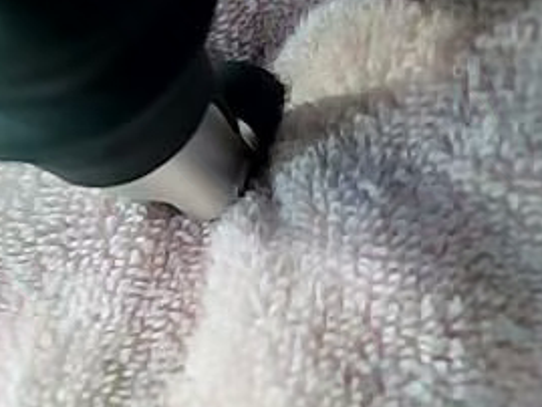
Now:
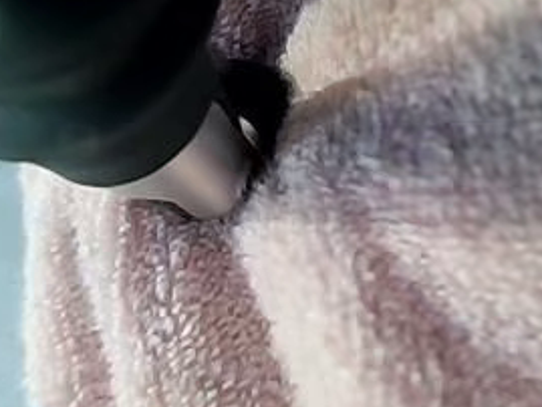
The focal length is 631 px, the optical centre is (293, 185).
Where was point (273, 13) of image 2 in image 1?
moved
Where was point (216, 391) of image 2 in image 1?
moved
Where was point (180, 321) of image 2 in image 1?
moved
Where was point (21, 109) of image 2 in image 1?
on the gripper
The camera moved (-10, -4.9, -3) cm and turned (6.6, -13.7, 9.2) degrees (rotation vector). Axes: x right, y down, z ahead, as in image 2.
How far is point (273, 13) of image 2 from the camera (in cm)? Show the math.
In image 1: it moved, so can't triangulate
Depth ≈ 10.1 cm
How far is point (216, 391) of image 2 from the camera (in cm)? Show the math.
In image 1: it moved, so can't triangulate
Depth ≈ 9.0 cm
